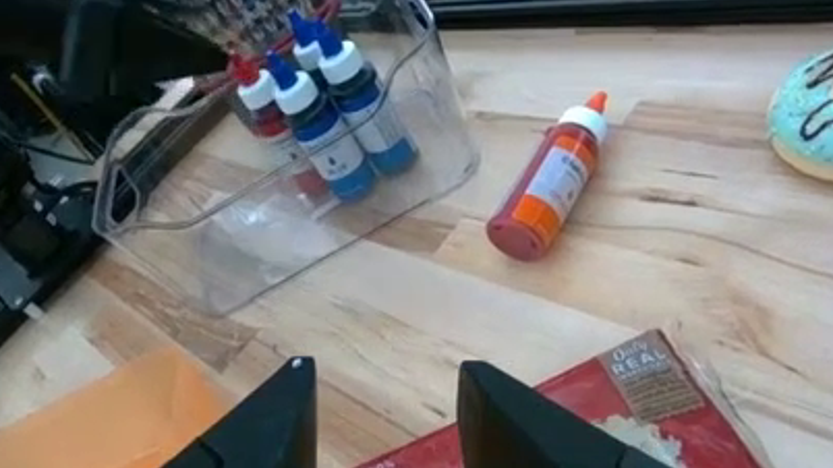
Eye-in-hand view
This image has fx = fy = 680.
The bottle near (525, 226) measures 3 cm across.
